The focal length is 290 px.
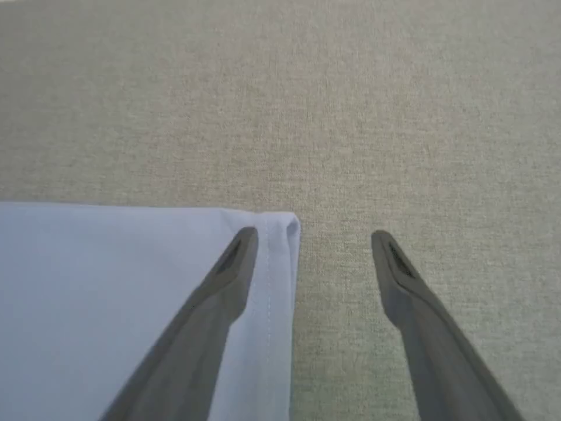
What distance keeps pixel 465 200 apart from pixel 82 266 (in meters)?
0.199

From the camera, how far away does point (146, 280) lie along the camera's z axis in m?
0.144

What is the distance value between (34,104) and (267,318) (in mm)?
200

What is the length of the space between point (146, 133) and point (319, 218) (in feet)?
0.370

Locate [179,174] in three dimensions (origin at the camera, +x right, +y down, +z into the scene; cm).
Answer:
(-5.5, -2.0, 16.2)

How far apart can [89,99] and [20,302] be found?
0.123 metres

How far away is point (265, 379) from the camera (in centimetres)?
12.5

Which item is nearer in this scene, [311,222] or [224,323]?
[224,323]

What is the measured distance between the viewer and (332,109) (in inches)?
6.78

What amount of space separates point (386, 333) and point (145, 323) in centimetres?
11.0

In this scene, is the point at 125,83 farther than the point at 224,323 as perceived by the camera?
Yes

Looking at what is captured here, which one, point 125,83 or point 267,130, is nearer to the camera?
point 267,130

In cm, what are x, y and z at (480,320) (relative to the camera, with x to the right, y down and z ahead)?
(9.4, 5.2, 12.7)

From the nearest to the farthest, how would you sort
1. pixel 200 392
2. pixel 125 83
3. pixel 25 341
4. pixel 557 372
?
1. pixel 200 392
2. pixel 557 372
3. pixel 25 341
4. pixel 125 83

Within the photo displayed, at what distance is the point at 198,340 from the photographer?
2.61 inches

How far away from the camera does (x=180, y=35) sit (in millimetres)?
208

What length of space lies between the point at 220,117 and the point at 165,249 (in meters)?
0.083

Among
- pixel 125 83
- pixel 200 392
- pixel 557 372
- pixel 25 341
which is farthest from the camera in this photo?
pixel 125 83

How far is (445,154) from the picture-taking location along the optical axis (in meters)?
0.157

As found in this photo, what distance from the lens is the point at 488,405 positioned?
0.163 feet

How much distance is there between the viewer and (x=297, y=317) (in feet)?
0.436

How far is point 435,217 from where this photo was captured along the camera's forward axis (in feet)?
0.473

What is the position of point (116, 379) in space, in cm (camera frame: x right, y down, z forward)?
(-7.2, 7.4, 13.0)
